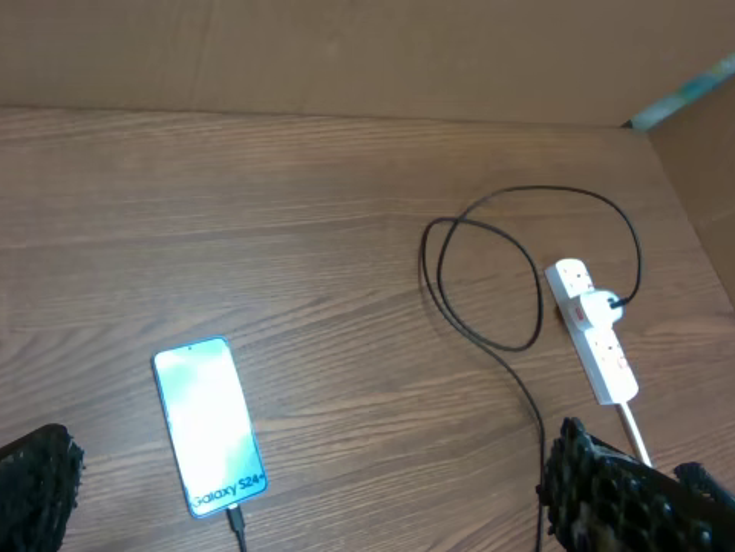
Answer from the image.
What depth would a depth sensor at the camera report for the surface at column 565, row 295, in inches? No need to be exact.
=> Maybe 29 inches.
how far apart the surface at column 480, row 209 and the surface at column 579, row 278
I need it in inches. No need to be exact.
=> Somewhere around 7 inches.
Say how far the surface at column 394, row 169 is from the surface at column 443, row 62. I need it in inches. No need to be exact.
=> Around 6 inches.
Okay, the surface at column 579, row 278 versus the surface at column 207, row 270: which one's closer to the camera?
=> the surface at column 207, row 270
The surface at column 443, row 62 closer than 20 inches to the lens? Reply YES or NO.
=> NO
